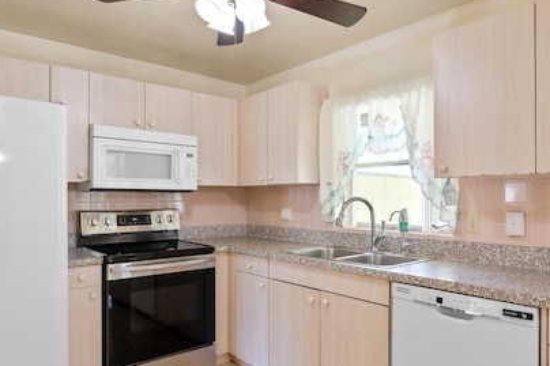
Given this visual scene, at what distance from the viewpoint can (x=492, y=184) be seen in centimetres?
215

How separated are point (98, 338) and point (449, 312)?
190cm

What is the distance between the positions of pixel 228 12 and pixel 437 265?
5.12 feet

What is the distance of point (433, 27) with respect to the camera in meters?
2.47

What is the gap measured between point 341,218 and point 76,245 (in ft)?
6.08

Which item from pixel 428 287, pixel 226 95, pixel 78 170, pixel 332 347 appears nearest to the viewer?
pixel 428 287

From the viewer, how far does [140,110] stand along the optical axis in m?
2.84

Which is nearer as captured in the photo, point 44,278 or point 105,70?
point 44,278

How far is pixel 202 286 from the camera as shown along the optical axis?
2.68 metres

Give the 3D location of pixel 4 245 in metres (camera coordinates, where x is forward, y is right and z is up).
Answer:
(1.79, -1.23, -0.29)

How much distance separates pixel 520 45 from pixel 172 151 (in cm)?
213

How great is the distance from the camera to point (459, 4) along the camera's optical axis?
2.33 m

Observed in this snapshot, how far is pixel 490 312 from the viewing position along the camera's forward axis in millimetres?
1525

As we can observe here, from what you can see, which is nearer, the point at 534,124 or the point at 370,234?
the point at 534,124

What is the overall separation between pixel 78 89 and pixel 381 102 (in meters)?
1.96

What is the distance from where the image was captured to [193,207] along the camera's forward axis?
3.38 meters

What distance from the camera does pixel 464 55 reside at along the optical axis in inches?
77.1

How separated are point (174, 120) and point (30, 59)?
101cm

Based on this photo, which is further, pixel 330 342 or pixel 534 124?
pixel 330 342

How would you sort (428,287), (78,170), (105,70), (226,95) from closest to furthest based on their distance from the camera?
1. (428,287)
2. (78,170)
3. (105,70)
4. (226,95)

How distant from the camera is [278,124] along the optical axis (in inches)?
119

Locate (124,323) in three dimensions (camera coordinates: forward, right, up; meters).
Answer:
(2.31, -0.89, -0.83)

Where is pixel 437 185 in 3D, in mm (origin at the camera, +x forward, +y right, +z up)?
(2350, 941, -21)
